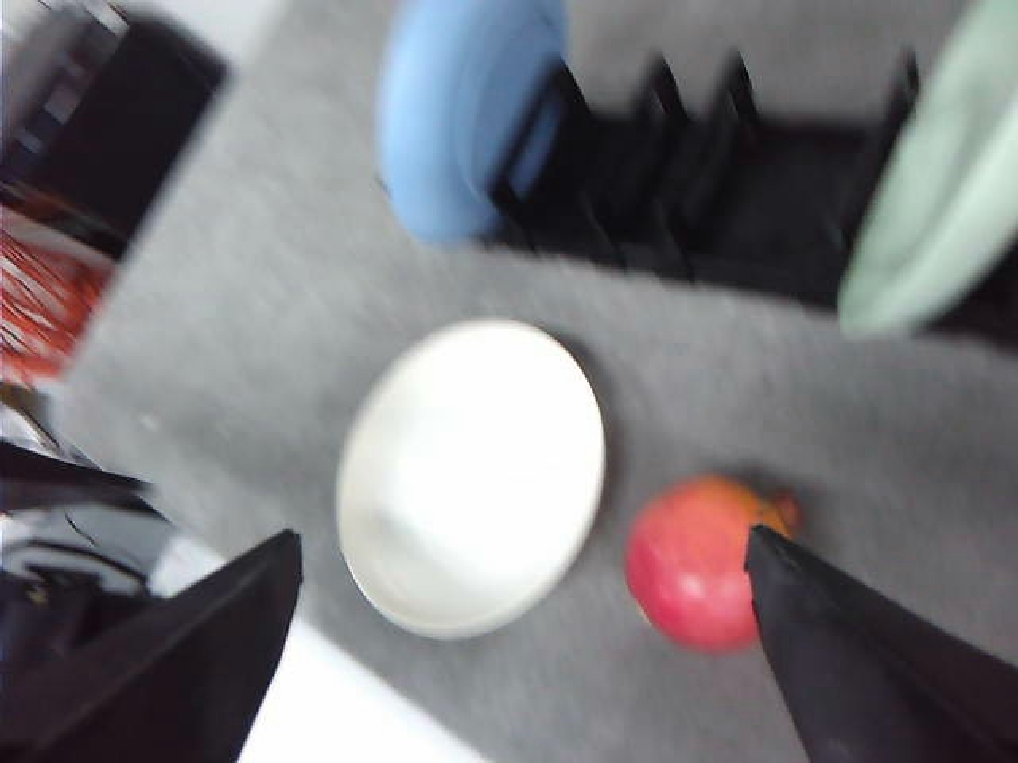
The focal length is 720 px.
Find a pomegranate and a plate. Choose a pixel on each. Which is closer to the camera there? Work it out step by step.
Pomegranate: pixel (695, 560), depth ~ 31.2 cm
Plate: pixel (473, 471), depth ~ 47.4 cm
Compare the depths: 31.2 < 47.4
Closer to the camera: pomegranate
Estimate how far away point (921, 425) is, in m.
0.349
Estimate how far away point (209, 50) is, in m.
1.637
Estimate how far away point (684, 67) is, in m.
0.512
